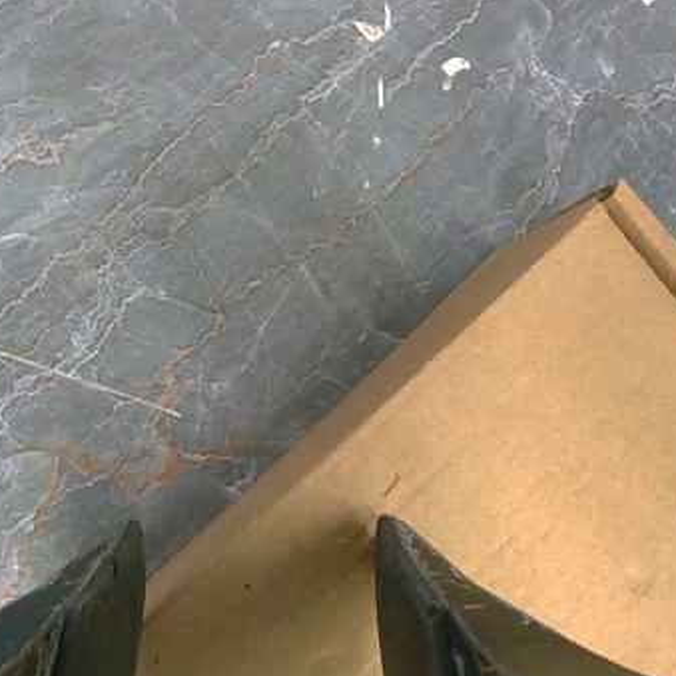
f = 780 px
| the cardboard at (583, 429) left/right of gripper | Right |
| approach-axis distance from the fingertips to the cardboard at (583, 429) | 0.023 meters |
